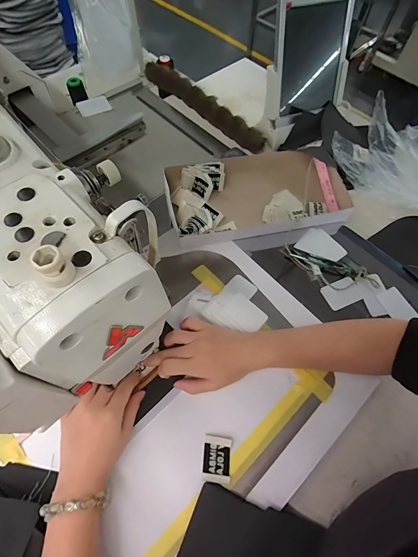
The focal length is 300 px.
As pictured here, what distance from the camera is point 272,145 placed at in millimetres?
648

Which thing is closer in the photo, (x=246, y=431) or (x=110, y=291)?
(x=110, y=291)

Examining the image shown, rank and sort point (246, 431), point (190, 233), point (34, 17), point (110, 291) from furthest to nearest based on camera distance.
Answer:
1. point (34, 17)
2. point (190, 233)
3. point (246, 431)
4. point (110, 291)

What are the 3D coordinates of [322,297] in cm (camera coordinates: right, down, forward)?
(18.1, 3.0, 48.4)

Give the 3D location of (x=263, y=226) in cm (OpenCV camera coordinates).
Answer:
(9.5, -9.0, 52.8)

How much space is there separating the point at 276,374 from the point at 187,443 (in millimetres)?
148

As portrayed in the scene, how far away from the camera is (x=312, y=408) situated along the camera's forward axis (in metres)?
0.407

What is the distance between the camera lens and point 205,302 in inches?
18.07

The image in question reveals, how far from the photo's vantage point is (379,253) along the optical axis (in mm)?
519

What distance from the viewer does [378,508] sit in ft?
0.991

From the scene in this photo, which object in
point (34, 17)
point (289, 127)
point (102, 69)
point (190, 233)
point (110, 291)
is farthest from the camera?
point (34, 17)

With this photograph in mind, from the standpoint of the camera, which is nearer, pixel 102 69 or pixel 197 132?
pixel 197 132

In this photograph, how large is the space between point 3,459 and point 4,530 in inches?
3.05

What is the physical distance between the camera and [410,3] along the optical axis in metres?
1.704

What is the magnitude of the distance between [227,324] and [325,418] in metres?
0.189

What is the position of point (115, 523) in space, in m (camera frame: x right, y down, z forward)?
(-0.105, 0.276, 0.341)

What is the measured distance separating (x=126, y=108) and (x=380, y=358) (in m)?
0.688

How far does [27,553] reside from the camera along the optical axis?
0.989ft

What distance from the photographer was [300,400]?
0.411m

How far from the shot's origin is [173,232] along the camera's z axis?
491mm

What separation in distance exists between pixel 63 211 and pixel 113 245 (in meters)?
0.046

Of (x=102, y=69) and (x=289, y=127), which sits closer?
(x=289, y=127)

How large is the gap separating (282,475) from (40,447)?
0.303 meters
